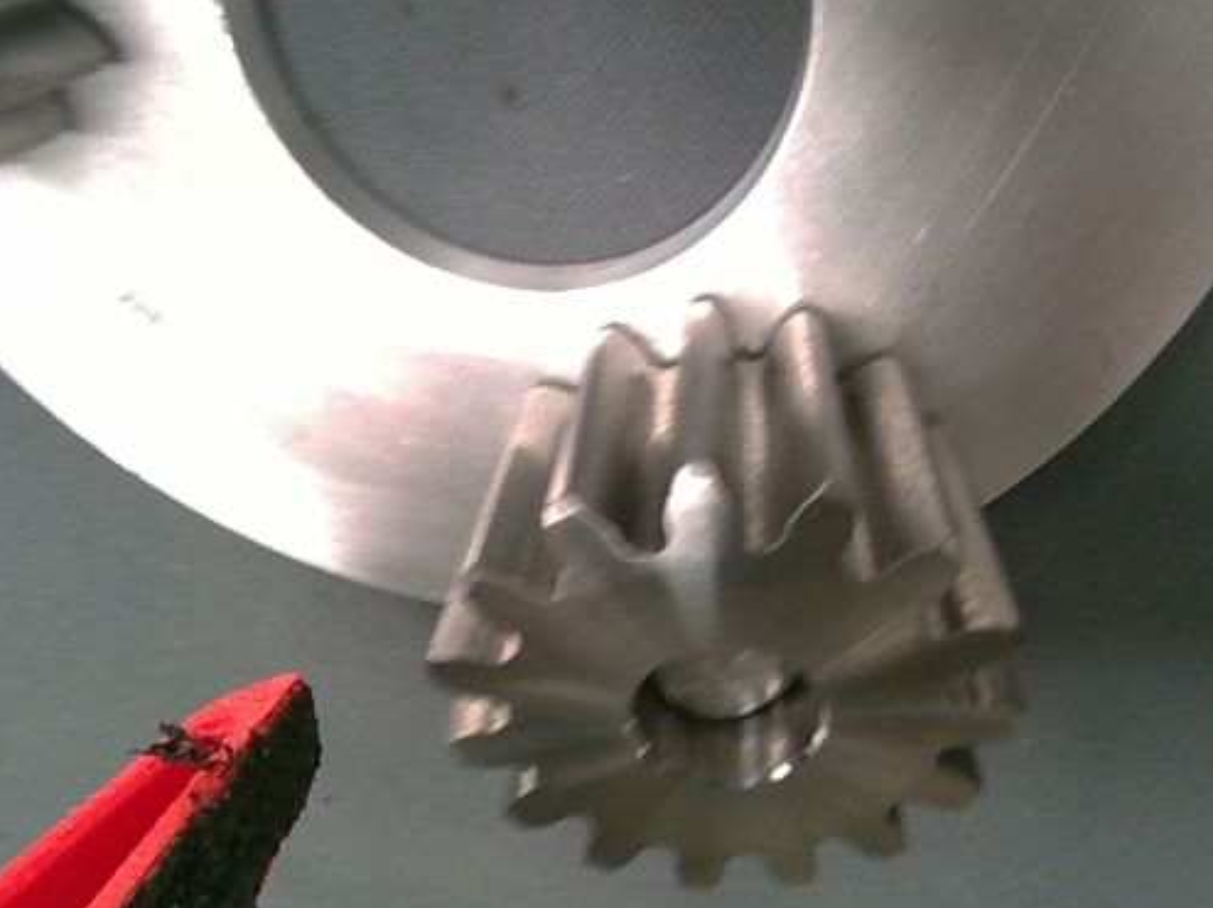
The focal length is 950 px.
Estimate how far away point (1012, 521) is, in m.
0.115
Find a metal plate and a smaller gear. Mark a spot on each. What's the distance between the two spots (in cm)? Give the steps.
Metal plate: at (1064, 77), depth ≈ 8.0 cm
Smaller gear: at (725, 634), depth ≈ 7.6 cm
Difference in the image plane ≈ 5.5 cm
Depth difference = 8.0 − 7.6 = 0.4 cm
Straight-line distance = √(difference in the image plane² + depth difference²) = √(5.5² + 0.4²) = 5.5 cm
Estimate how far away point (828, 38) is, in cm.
8.0
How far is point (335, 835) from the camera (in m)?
0.157
